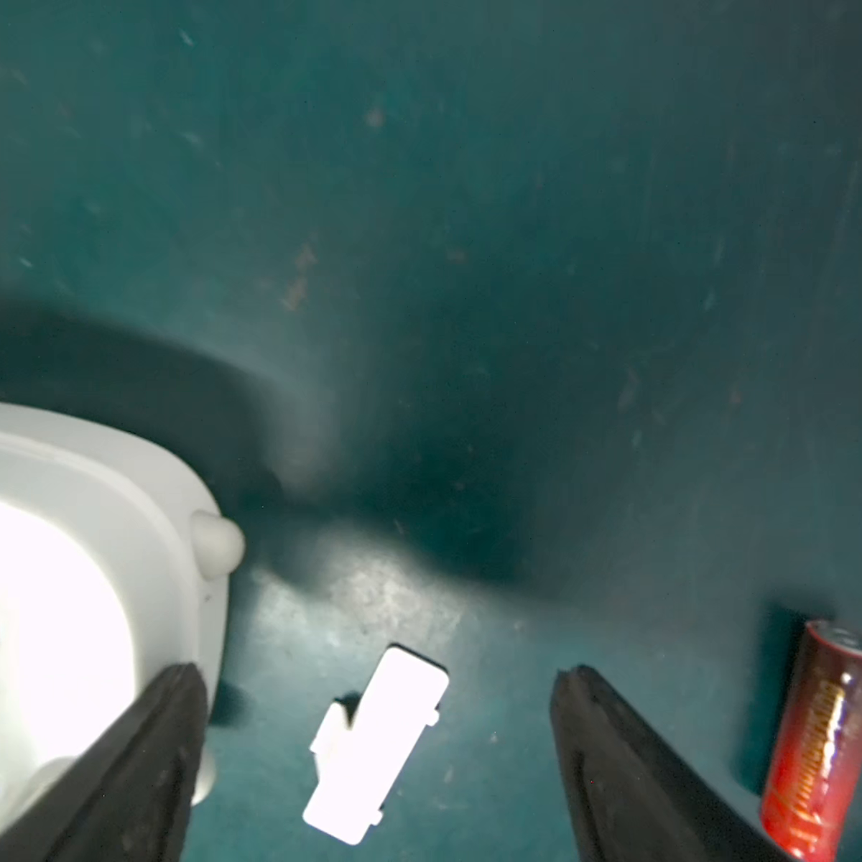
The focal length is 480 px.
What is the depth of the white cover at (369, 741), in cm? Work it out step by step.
Physical size: about 2.5 cm
Endpoints: (324, 716), (405, 762)
Apparent size = sqrt((405 - 324)^2 + (762 - 716)^2) = 93 px
Distance from the camera = focal length * physical size / apparent size = 480 * 2.5 / 93 = 12.9 cm
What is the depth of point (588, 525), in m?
0.117
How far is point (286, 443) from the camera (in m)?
0.121
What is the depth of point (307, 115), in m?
0.106
